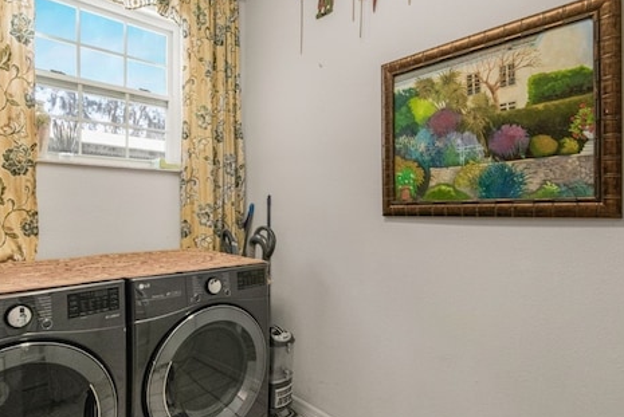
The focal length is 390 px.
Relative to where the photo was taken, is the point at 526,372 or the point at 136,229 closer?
the point at 526,372

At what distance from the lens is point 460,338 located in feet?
5.40

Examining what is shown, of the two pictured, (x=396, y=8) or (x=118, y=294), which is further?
(x=396, y=8)

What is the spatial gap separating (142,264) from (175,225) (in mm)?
699

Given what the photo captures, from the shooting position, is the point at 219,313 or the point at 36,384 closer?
the point at 36,384

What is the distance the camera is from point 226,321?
66.1 inches

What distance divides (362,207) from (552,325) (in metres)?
0.94

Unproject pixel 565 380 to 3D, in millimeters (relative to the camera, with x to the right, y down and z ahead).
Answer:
(878, 601, 1390)

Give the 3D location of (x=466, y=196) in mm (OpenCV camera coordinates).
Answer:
(622, -45, 1634)

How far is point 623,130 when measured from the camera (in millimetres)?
1303

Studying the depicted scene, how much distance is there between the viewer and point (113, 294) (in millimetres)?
1353

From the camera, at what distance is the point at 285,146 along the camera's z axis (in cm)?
245

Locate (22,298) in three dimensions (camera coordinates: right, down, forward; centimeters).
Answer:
(-91, 28, 114)

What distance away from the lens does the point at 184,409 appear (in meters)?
1.56

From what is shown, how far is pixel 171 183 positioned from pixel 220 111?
1.90 feet

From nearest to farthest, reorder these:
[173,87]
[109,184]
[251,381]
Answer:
[251,381] → [109,184] → [173,87]

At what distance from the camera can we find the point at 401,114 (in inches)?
72.4

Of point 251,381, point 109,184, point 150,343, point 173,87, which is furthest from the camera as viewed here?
point 173,87

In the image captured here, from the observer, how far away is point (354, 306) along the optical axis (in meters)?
2.03

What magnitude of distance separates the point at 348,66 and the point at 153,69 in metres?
1.26

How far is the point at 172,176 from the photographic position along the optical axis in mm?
2405

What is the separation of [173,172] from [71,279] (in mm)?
1163

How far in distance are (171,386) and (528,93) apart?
1766 millimetres
